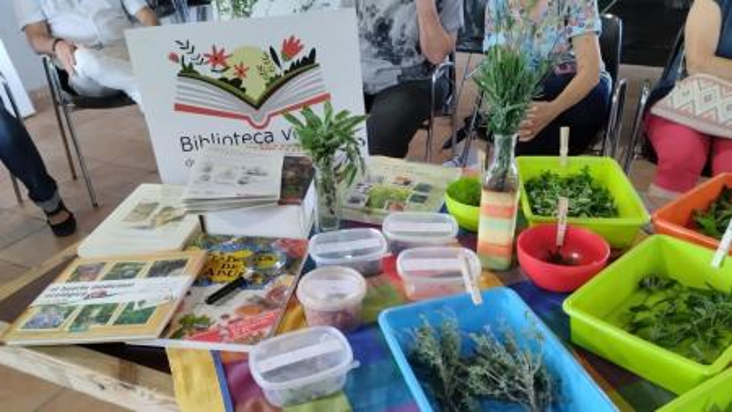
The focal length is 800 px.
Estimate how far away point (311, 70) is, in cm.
158.8
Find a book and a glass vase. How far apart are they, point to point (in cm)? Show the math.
Book: pixel (241, 303), depth ≈ 132.1 cm
Glass vase: pixel (498, 206), depth ≈ 132.3 cm
Difference across the image ≈ 45.2 cm
Depth difference = 132.3 − 132.1 = 0.2 cm
Distance = √(difference across the image² + depth difference²) = √(45.2² + 0.2²) = 45.2 cm
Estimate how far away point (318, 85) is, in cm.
160.1
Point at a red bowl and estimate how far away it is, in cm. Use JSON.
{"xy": [573, 246], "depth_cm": 137.6}
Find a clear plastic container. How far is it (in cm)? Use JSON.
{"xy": [301, 365], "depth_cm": 116.3}
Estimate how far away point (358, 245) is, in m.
1.406
